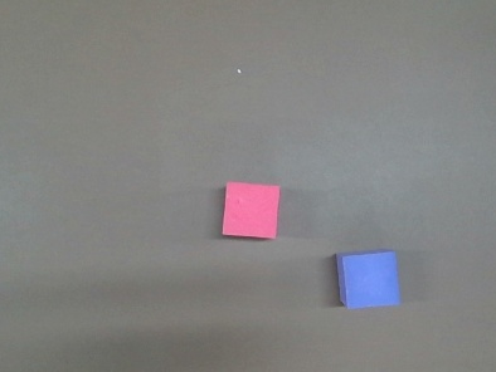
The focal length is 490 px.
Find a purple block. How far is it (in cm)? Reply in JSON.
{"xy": [368, 274], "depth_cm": 54.3}
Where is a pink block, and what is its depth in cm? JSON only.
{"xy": [251, 205], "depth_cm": 54.1}
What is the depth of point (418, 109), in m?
0.598
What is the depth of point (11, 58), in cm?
59.4
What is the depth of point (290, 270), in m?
0.602
